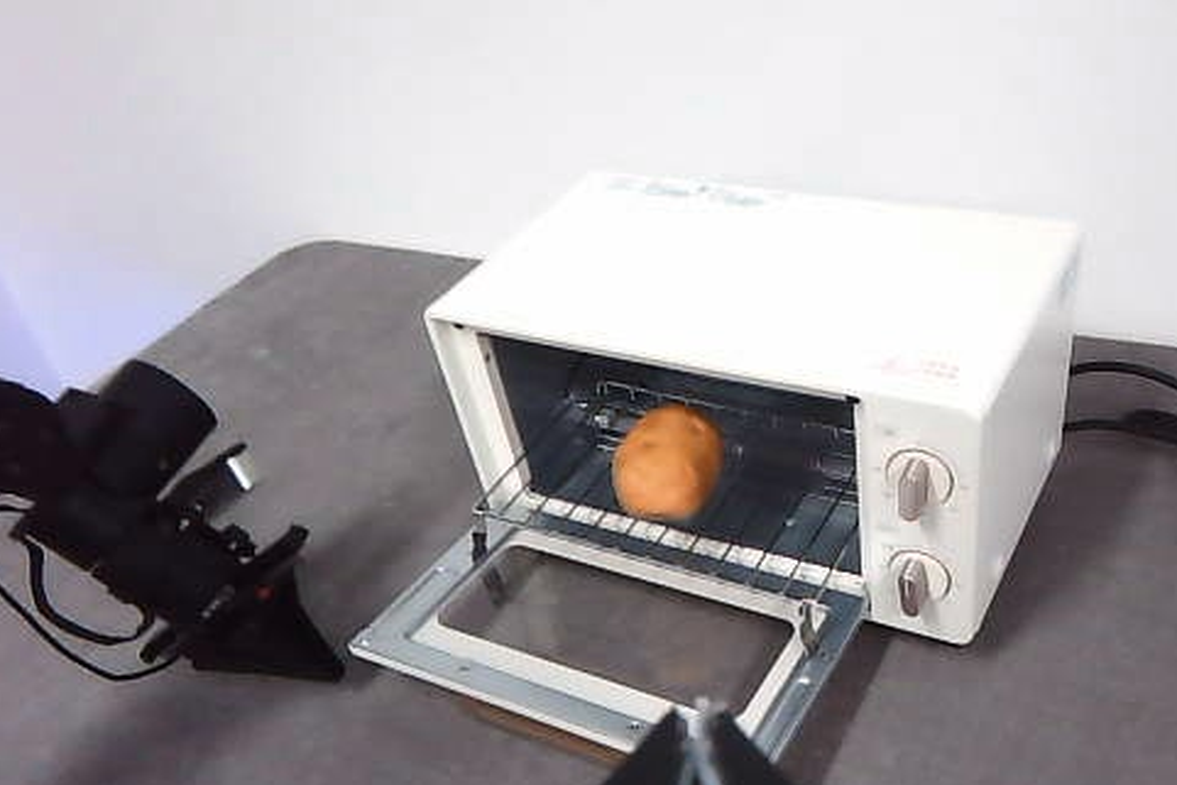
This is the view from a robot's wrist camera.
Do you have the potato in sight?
yes
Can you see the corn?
no
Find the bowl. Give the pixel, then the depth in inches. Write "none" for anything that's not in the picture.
none
